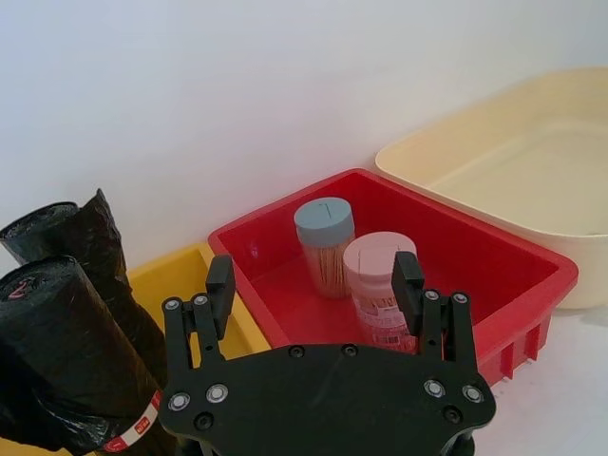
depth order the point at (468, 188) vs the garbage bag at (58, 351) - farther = The point at (468, 188).
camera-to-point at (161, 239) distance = 14 in.
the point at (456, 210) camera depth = 12 in.
